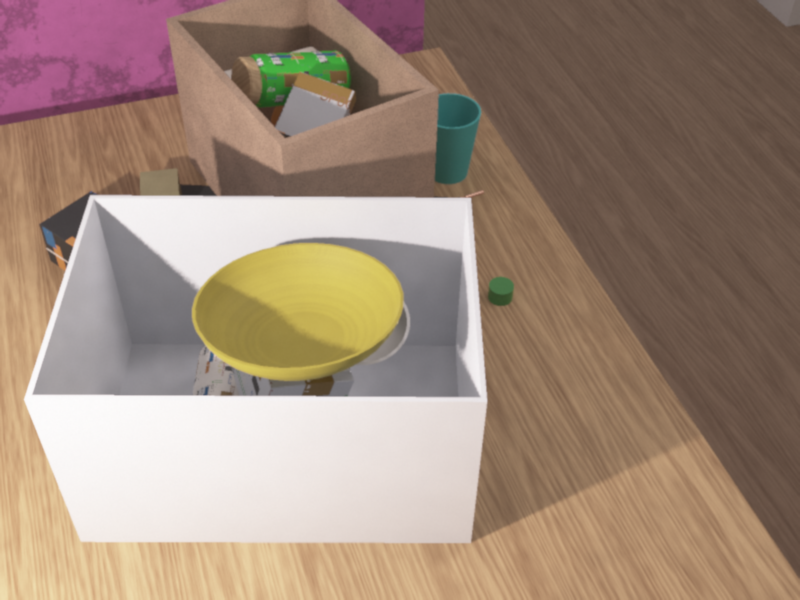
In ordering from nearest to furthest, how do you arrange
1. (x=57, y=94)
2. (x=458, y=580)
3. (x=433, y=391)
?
1. (x=458, y=580)
2. (x=433, y=391)
3. (x=57, y=94)

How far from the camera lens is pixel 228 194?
131.7cm

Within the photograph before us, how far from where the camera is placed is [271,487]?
0.936 m

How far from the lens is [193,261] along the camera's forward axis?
3.560ft

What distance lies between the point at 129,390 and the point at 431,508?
380mm

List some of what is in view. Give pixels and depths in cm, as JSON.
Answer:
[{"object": "cylinder", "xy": [500, 291], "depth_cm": 122.0}, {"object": "cup", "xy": [455, 138], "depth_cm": 132.4}]

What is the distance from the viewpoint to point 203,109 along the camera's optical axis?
4.162 ft

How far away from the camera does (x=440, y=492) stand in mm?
943

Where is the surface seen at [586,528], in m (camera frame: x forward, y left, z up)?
(1.018, -0.185, -0.226)

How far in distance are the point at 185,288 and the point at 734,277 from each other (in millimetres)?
1654

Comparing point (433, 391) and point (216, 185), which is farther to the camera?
point (216, 185)

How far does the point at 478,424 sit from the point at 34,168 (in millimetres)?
828

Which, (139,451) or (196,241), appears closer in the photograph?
(139,451)

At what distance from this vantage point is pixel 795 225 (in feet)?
8.359

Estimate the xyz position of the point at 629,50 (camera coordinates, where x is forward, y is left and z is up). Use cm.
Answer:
(309.7, -69.1, 75.1)

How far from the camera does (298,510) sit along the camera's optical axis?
3.160ft

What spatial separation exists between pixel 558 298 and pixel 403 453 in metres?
0.414

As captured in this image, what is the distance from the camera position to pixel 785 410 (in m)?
2.140
